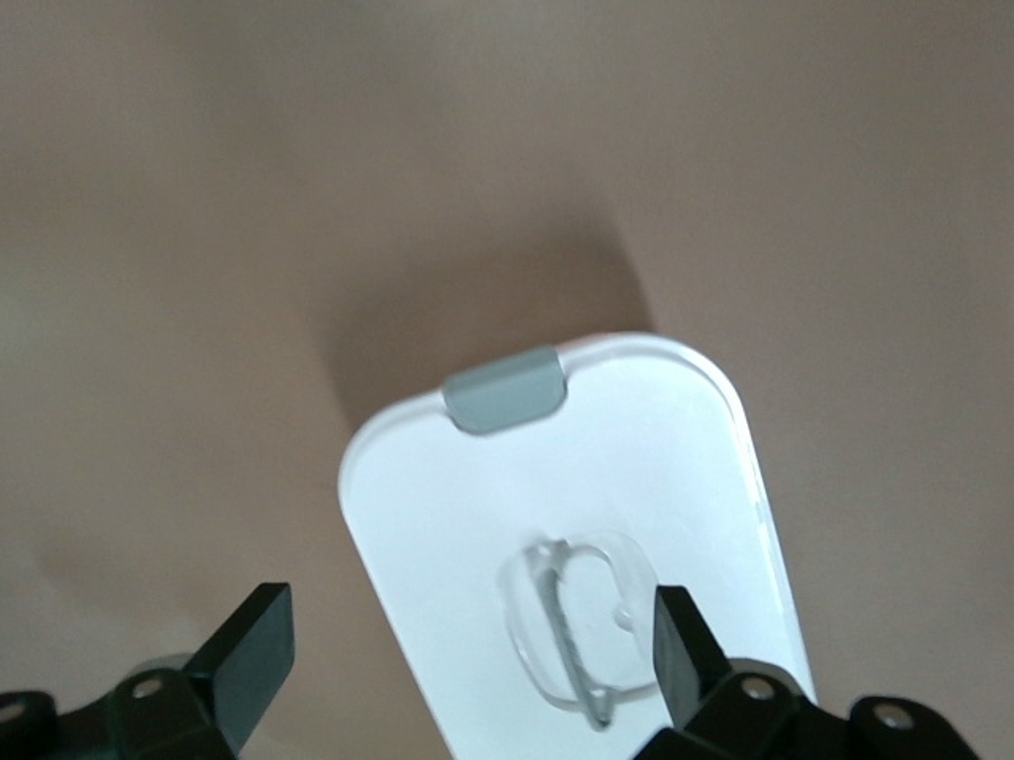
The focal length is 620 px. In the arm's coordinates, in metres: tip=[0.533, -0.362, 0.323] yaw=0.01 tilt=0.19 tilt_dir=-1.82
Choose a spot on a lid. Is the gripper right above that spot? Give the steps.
Lid: at (523, 499)
Where the gripper would land: (508, 415)
Offset right in the picture ~ 0.007 m
Offset up in the picture ~ -0.052 m
Picture right, in the arm's axes = (cos(yaw), sin(yaw)) = (cos(0.01), sin(0.01)) = (1.000, 0.010)
Picture up, in the arm's axes = (-sin(yaw), cos(yaw)) = (-0.010, 1.000)
Move = offset right * picture right + offset up * picture up = 0.007 * (1.000, 0.010) + (-0.052) * (-0.010, 1.000) = (0.008, -0.052) m
New position = tip + move = (0.533, -0.362) + (0.008, -0.052) = (0.541, -0.414) m
Length of the move = sqrt(0.008**2 + (-0.052)**2) = 0.053 m
Lined up (within 0.02 m)? 0.053 >= 0.02, so no
